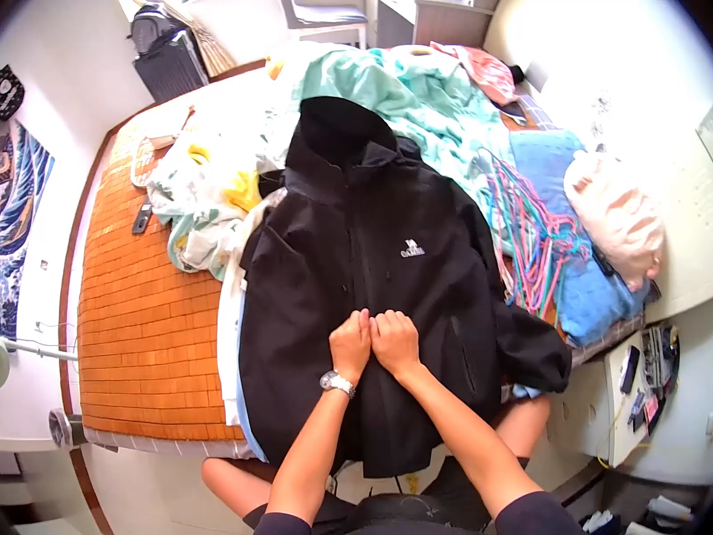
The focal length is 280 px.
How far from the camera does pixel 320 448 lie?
1.136ft

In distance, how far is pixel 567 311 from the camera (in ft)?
1.826

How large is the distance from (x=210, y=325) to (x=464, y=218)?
25.41 inches

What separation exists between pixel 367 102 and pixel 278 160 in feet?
1.123

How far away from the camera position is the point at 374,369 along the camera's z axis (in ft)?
1.674

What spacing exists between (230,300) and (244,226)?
0.180 m

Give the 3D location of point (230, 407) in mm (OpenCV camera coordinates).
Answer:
(-276, 308, 503)

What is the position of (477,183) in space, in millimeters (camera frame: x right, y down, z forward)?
(327, -227, 670)

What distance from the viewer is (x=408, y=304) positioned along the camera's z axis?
574 millimetres

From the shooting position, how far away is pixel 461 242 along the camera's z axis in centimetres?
56.1

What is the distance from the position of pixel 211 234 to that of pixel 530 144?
97.5 centimetres

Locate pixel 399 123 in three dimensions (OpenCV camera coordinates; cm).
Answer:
(13.4, -43.8, 75.2)

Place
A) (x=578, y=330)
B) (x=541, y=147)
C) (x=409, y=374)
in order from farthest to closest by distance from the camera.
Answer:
1. (x=541, y=147)
2. (x=578, y=330)
3. (x=409, y=374)

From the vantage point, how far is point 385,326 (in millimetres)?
519

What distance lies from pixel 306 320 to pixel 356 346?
4.25 inches

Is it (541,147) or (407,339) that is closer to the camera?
(407,339)

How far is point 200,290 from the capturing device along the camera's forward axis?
630mm

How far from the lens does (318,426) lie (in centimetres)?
37.4

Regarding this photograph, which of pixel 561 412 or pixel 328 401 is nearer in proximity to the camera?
pixel 328 401

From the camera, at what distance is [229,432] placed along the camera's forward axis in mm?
496

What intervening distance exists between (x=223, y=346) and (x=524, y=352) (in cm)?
65.8

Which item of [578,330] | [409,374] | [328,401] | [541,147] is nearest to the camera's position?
[328,401]
